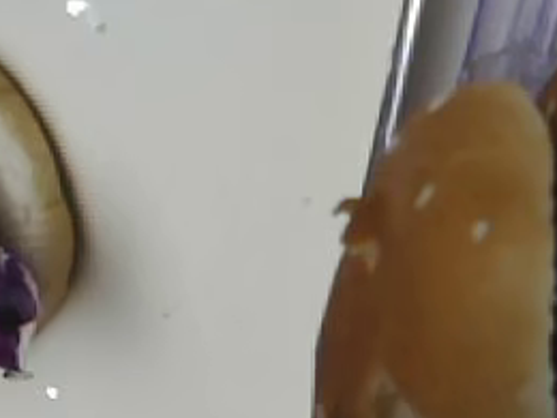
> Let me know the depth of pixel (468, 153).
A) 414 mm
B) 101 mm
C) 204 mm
B) 101 mm
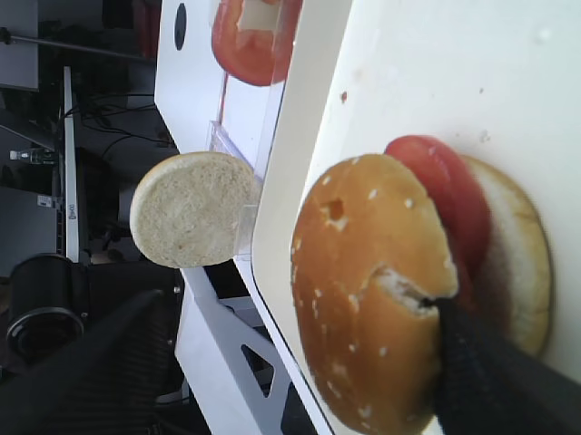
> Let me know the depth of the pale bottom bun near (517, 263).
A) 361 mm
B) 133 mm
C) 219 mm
B) 133 mm
